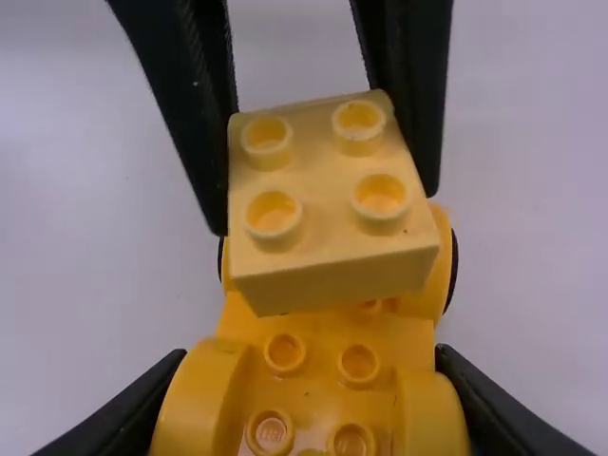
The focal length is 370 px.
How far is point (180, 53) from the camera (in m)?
0.055
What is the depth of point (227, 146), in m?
0.065
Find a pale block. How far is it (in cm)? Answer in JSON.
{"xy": [332, 214], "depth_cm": 5.9}
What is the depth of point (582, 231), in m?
0.125
